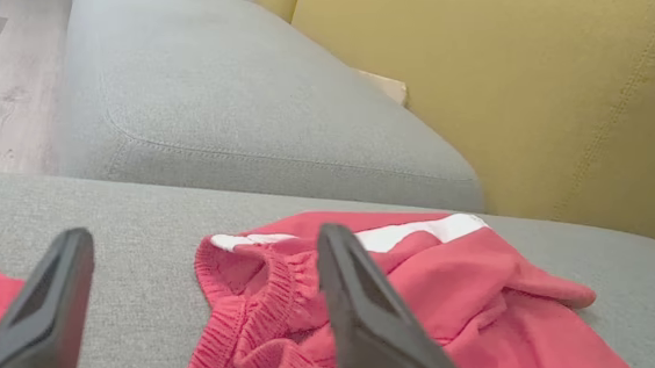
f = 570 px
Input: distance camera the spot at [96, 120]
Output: 66.3 cm, roughly.
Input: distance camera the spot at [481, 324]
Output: 34.2 cm, roughly.
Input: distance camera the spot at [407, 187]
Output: 77.2 cm, roughly.
